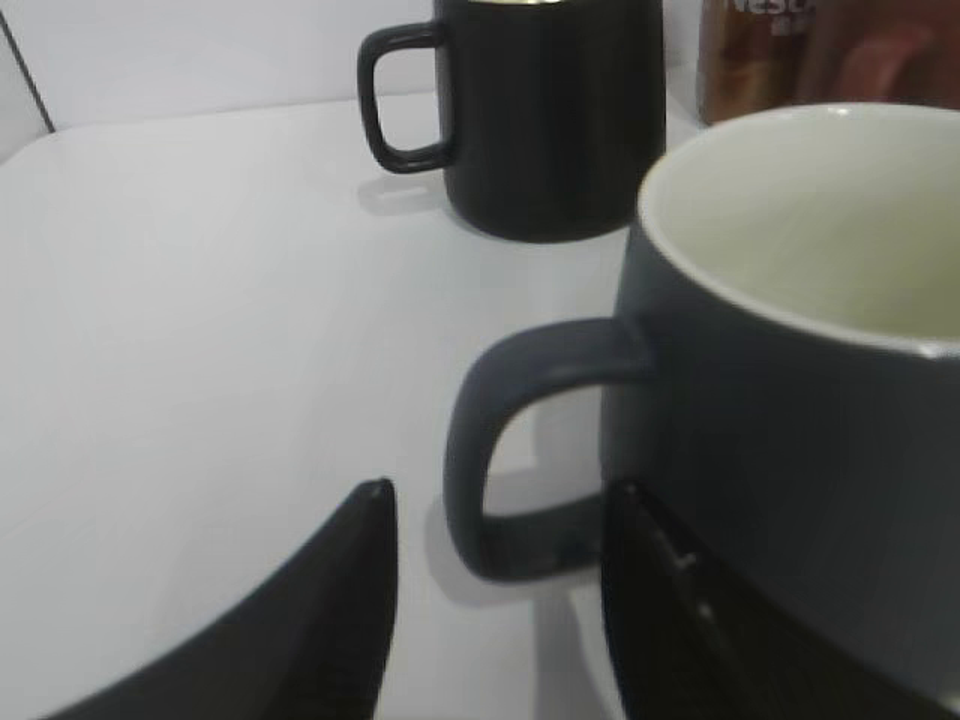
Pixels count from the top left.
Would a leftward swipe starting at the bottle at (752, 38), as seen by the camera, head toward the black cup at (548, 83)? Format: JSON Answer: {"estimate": "yes"}
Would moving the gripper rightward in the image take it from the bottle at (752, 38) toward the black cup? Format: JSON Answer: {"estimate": "no"}
